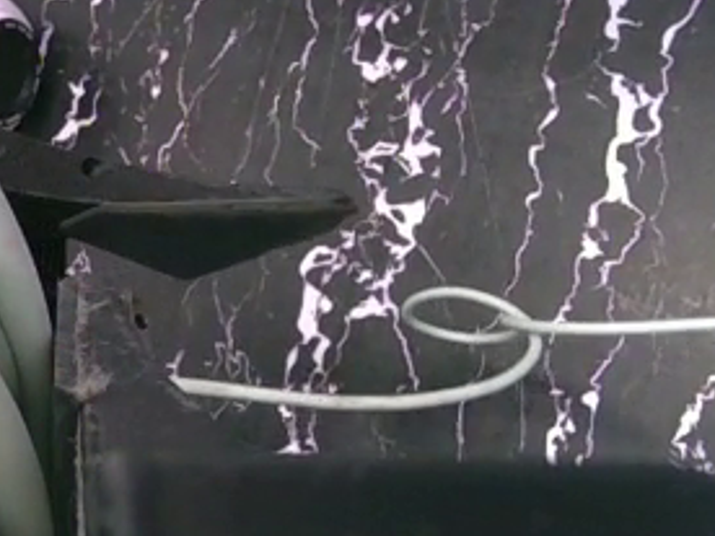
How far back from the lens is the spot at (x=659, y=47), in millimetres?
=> 572 millimeters
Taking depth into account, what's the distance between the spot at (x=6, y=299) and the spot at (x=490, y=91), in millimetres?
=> 503 millimeters
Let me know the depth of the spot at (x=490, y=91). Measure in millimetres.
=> 595 millimeters
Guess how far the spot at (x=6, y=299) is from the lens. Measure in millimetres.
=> 111 millimeters
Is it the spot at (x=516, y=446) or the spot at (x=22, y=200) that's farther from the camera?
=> the spot at (x=516, y=446)
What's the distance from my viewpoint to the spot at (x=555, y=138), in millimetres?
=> 580 millimeters
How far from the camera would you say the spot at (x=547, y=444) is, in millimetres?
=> 559 millimeters
